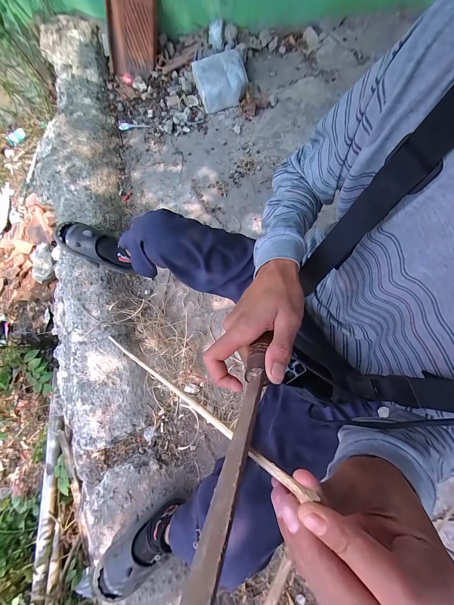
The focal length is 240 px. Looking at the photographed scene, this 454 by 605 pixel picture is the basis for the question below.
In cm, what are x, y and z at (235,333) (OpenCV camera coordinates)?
(0.8, 3.1, 23.8)

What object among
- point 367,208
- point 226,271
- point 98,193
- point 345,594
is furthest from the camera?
point 98,193

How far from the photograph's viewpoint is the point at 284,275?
0.885 feet

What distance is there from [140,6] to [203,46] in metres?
0.302

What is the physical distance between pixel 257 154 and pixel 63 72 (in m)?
1.022

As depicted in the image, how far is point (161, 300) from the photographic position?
3.174 ft

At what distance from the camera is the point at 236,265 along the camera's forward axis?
0.539 metres

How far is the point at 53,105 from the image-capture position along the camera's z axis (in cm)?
153.6

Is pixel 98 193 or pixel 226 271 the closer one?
pixel 226 271

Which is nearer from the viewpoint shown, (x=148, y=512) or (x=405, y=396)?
(x=405, y=396)

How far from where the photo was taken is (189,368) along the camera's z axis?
904 mm

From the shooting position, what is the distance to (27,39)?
4.139 ft

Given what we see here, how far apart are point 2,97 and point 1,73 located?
6.65 inches

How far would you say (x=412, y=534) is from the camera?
5.63 inches

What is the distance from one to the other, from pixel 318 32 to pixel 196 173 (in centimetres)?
100.0

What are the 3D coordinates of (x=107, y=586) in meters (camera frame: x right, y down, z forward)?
(-0.321, 0.762, 0.647)

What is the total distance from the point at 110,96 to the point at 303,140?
979 mm

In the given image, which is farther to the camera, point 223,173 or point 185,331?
point 223,173

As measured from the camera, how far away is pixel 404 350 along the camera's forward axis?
1.075 ft

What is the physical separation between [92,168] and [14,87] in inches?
45.66

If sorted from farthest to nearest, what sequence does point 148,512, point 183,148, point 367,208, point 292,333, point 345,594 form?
point 183,148 > point 148,512 > point 367,208 > point 292,333 > point 345,594

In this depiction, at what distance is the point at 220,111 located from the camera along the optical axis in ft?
3.851

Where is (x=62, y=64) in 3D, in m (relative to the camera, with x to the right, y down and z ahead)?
(-0.797, -1.151, 1.166)
